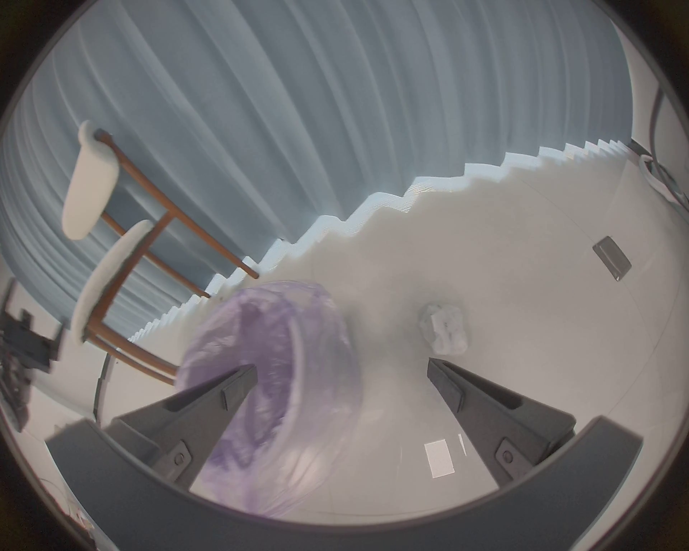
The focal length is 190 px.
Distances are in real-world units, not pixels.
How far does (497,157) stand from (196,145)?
0.996 m

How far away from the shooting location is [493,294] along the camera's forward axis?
0.326 meters

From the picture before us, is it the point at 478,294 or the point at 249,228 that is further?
the point at 249,228

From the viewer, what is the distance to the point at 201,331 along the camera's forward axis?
0.786 feet

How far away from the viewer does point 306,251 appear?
2.187ft

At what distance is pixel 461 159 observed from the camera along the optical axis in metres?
0.482

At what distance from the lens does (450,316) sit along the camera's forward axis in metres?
0.299

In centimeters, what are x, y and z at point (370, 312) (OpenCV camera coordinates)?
(6.0, 8.7, 42.9)

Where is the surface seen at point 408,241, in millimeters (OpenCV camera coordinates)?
(179, -95, 502)

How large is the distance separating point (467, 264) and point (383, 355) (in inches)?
11.23

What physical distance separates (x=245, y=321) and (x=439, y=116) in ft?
2.252

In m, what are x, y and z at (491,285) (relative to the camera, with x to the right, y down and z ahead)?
(0.320, 0.020, 0.339)

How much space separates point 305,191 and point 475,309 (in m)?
0.603

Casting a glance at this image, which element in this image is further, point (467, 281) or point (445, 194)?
point (445, 194)

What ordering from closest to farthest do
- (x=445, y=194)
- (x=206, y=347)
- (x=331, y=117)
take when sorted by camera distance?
(x=206, y=347) → (x=331, y=117) → (x=445, y=194)

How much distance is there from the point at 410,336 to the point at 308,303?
0.804 feet

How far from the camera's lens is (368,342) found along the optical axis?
390 mm

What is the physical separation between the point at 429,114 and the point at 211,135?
0.601 m

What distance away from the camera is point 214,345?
23.3cm

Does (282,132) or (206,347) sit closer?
(206,347)

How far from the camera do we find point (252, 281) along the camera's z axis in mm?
712

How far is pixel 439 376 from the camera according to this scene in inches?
3.29

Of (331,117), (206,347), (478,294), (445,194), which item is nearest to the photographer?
(206,347)
